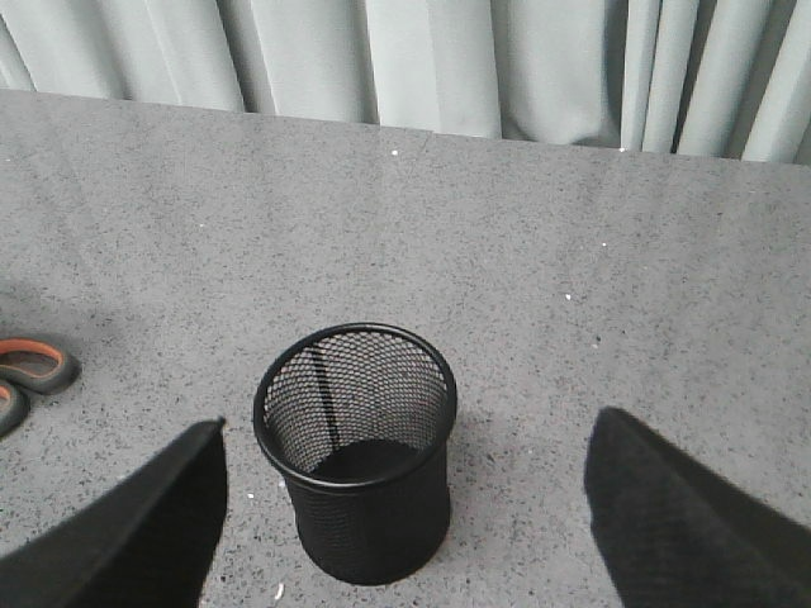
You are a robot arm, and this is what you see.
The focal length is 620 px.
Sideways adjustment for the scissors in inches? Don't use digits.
Left ten inches.
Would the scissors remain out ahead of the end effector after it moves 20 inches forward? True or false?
False.
